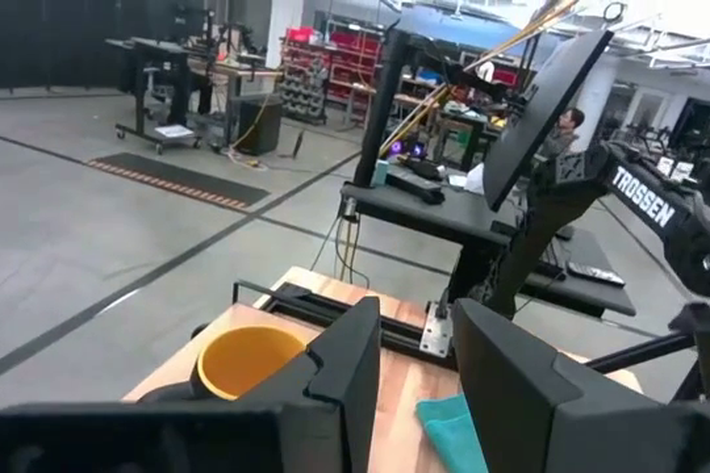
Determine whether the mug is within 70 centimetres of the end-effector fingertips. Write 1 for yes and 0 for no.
1

